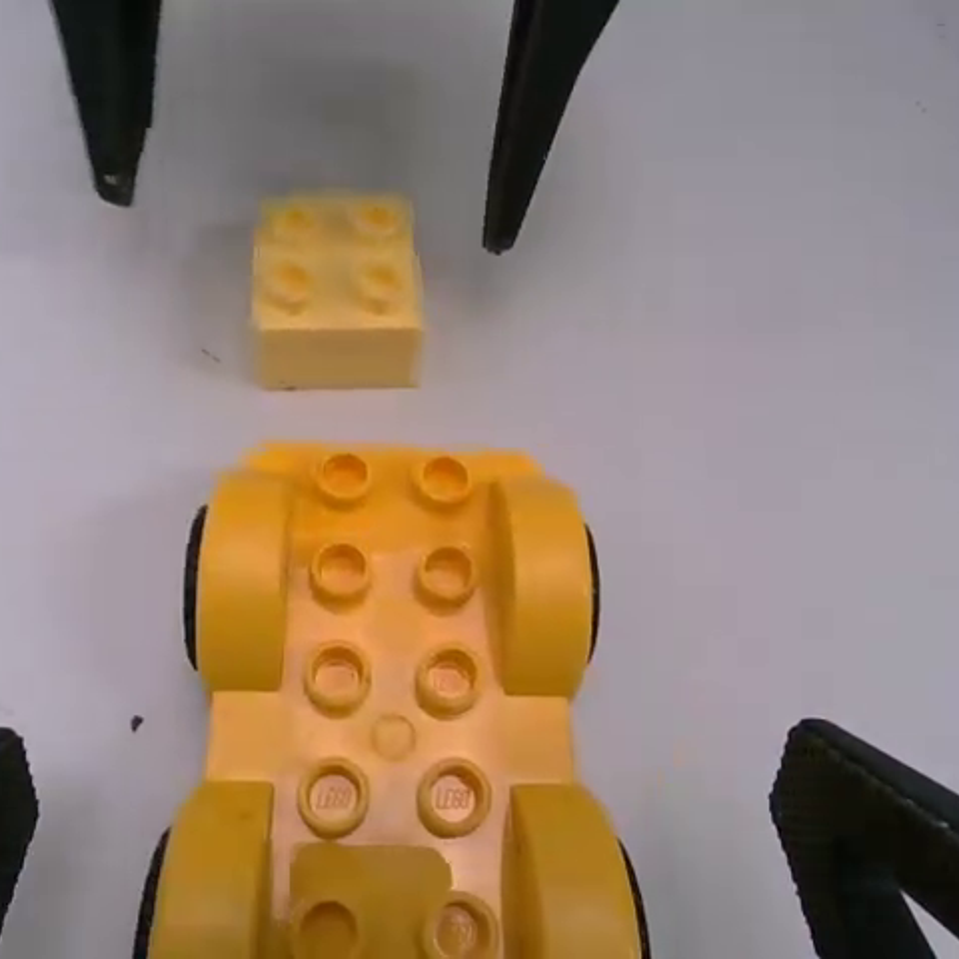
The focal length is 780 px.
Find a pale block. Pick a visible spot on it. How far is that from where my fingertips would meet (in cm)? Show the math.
Where the fingertips would meet: pixel (406, 770), depth: about 9.5 cm
Pale block: pixel (338, 302), depth: about 14.7 cm
Forward = object depth - fingertip depth = 14.7 - 9.5 = 5.2 cm
Right of the fingertips: about -1.3 cm
Down from the fingertips: about -6.9 cm
Total distance = sqrt(forward^2 + right^2 + down^2) = sqrt(5.2^2 + (-1.3)^2 + (-6.9)^2) = 8.7 cm
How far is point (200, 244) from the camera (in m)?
0.18
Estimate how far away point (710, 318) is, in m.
0.18
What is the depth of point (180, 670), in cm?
13.0
